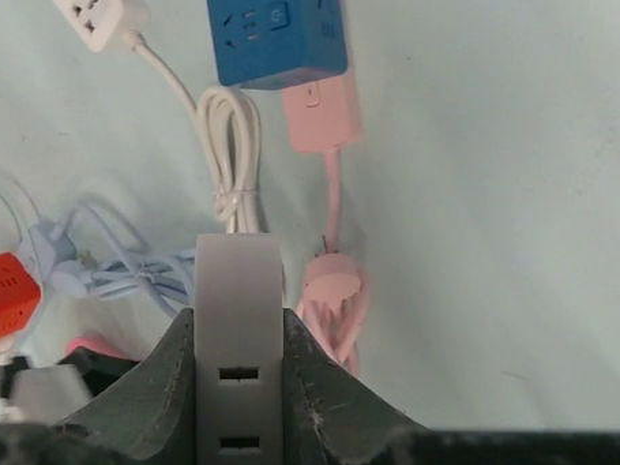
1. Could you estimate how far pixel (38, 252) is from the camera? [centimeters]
Around 53.0 centimeters.
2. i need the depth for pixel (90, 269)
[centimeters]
I'd estimate 53.0 centimeters.
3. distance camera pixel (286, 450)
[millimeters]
I'd estimate 108 millimeters.
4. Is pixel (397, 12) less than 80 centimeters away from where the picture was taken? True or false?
True.
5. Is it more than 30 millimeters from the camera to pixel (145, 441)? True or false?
True.
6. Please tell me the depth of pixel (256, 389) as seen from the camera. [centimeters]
The depth is 10.9 centimeters.
